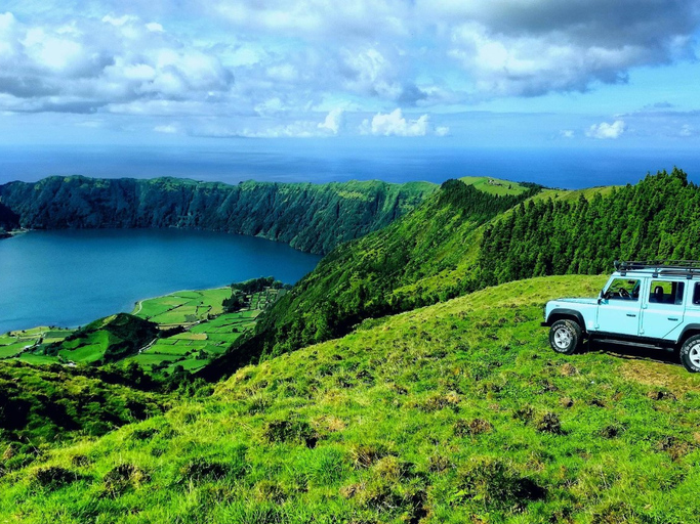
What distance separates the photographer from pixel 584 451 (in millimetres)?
11043

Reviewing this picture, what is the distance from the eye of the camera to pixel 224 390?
27.6 m

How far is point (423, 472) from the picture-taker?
9.96 meters

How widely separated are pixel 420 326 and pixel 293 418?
19719mm

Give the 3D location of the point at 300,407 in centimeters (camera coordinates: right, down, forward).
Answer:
(-182, 545, 1586)

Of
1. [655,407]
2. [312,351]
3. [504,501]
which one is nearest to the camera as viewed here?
[504,501]

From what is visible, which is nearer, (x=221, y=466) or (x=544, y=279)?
(x=221, y=466)

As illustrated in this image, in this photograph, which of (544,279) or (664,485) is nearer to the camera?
(664,485)

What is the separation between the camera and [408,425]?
1294cm

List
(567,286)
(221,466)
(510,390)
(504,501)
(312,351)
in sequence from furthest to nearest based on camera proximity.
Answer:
(567,286) → (312,351) → (510,390) → (221,466) → (504,501)

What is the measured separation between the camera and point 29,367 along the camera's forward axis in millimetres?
34501

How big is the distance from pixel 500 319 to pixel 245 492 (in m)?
24.1

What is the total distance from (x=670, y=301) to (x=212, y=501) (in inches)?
704

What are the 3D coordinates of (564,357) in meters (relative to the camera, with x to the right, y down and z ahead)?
(10.08, 4.53, 19.90)

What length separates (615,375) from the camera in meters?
17.1

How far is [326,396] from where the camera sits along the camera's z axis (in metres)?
17.4

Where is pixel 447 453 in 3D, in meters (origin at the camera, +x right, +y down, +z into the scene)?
(2.50, 4.94, 10.89)

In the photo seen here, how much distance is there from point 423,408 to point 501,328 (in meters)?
15.0

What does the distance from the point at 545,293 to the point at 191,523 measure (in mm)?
40501

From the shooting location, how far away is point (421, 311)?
46795mm

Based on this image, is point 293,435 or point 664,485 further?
point 293,435

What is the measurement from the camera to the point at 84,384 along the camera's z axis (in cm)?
3000

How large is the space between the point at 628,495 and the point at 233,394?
624 inches
